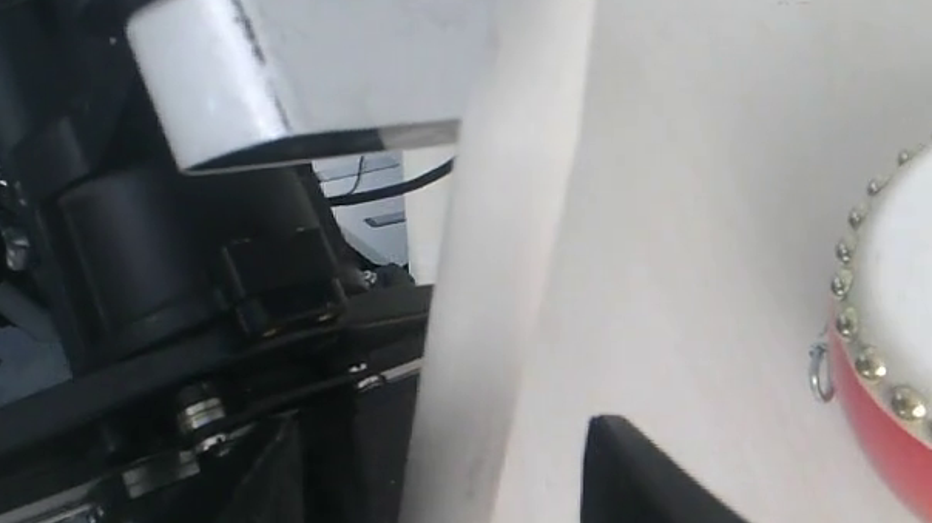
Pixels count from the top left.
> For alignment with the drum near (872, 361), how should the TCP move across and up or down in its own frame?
11.5 cm to the right, 2.2 cm down
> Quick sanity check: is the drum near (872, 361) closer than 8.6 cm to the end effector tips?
no
